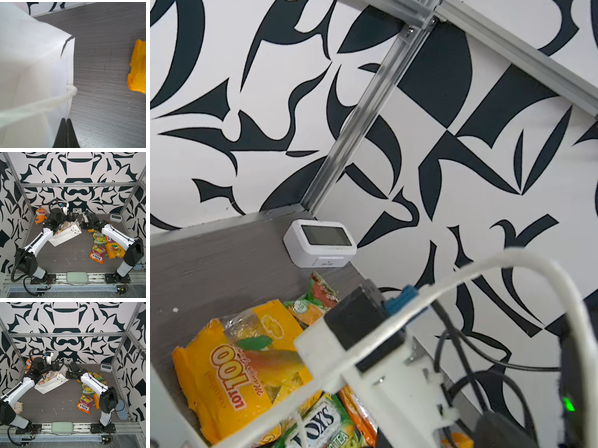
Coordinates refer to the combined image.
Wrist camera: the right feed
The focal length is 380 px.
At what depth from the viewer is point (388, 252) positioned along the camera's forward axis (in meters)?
0.832

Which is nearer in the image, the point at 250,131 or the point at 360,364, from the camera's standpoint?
the point at 360,364

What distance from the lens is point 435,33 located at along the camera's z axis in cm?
72.5

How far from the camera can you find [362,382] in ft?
0.579

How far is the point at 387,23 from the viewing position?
2.215ft

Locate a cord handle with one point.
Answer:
[597,395]

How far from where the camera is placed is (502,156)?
2.330 ft

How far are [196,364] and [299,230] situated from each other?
322 millimetres

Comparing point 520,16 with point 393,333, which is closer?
point 393,333

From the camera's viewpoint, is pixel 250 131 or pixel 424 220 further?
pixel 424 220

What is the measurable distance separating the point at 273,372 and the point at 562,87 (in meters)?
0.553

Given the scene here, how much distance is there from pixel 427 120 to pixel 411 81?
0.077 m

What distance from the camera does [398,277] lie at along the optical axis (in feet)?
2.725

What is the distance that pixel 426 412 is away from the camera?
0.185 m

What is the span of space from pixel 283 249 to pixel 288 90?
267mm

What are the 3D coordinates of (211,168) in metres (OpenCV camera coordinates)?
(-0.258, -0.084, 0.568)

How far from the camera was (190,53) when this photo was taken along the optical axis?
0.412 meters

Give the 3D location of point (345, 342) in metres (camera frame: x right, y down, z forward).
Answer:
(-0.014, 0.051, 0.178)
